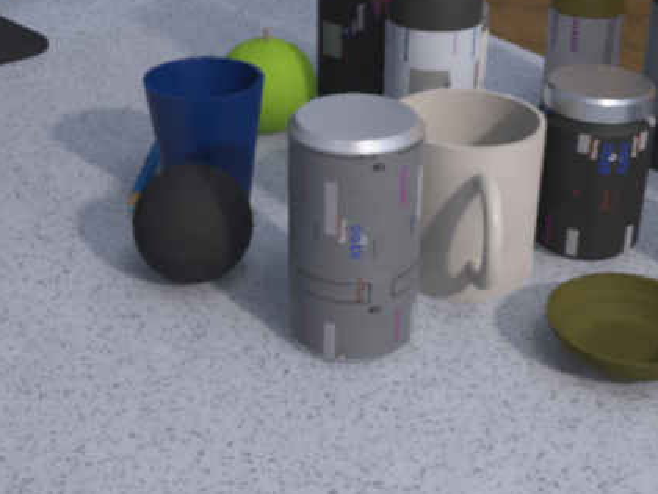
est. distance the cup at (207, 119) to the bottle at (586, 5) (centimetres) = 30
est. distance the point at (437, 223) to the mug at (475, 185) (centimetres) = 3
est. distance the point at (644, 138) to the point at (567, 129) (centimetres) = 4
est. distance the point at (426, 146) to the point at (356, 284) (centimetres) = 9
